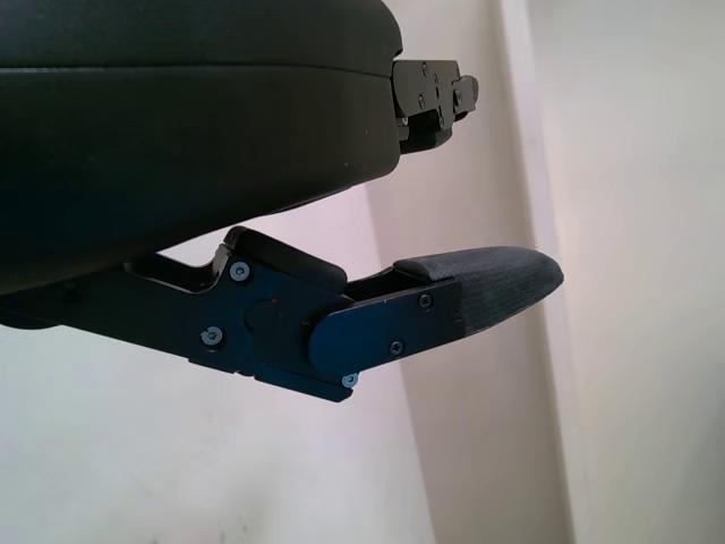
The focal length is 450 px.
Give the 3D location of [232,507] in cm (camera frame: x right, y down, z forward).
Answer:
(-7.8, 14.4, 26.6)

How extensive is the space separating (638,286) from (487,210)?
0.232 meters

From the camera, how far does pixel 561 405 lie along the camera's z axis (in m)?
0.588

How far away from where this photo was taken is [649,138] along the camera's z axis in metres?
0.544

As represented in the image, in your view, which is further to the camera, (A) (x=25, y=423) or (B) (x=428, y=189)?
(B) (x=428, y=189)

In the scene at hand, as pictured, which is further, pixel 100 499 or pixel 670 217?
pixel 670 217

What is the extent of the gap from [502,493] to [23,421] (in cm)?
64.9

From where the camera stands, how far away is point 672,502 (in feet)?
2.101

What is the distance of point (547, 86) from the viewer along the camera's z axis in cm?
55.6

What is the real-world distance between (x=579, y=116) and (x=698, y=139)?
5.49 inches

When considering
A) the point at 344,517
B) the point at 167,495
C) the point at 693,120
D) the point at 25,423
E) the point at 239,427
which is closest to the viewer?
the point at 25,423

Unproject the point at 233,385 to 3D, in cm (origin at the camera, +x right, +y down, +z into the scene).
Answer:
(-8.3, 7.7, 28.9)

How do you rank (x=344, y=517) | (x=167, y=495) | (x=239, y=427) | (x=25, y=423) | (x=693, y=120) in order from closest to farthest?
(x=25, y=423) < (x=167, y=495) < (x=239, y=427) < (x=344, y=517) < (x=693, y=120)

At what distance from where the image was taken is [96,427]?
0.192 metres

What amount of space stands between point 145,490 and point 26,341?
0.297 ft

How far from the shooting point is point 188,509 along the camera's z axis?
233 mm

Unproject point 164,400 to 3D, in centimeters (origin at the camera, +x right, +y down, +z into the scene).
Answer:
(-10.3, 6.9, 23.1)

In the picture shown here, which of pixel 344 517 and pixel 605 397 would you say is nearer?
pixel 344 517

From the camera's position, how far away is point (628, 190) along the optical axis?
562 millimetres

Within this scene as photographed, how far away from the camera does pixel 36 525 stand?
164mm

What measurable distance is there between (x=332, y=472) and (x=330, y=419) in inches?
1.76

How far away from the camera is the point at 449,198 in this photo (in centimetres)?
56.9

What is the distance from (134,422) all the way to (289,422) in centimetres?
15.1
